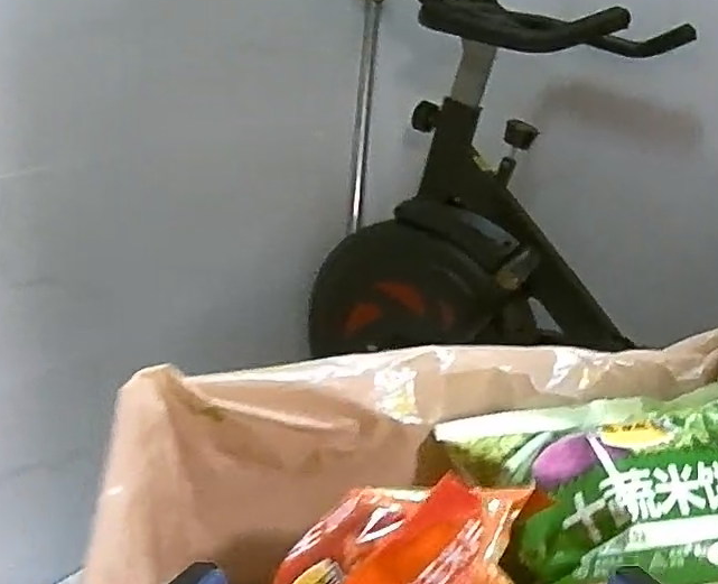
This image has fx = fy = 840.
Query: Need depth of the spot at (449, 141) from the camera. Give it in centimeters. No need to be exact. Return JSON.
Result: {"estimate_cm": 133}
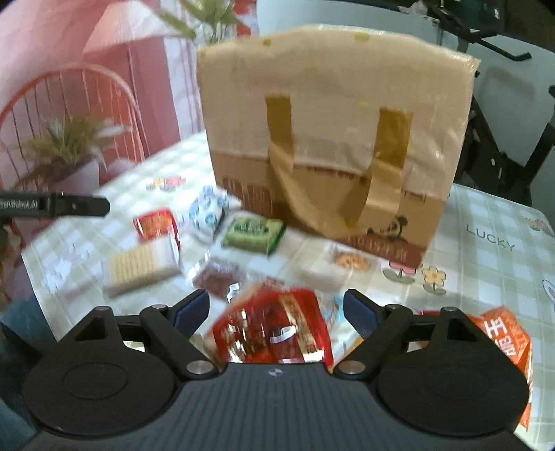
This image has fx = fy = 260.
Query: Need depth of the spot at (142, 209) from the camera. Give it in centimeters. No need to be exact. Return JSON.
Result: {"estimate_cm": 38}
